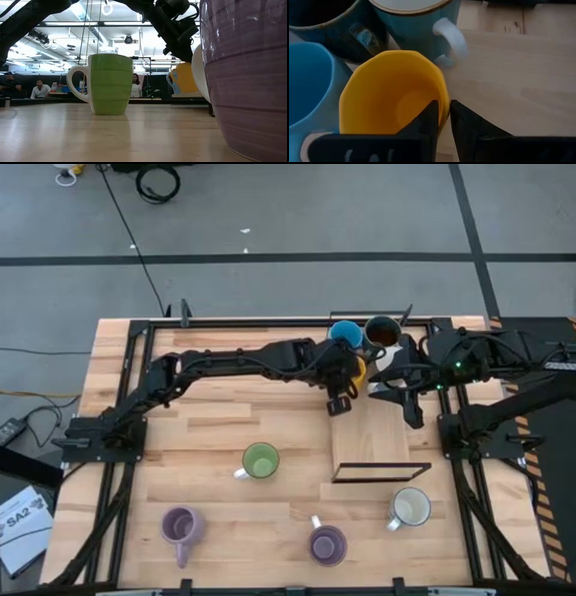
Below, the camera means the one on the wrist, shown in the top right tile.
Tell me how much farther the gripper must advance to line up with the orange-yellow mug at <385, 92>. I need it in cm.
3.1
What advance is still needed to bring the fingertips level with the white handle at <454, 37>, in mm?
40
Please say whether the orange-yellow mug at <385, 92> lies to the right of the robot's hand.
no
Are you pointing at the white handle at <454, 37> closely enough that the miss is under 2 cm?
no
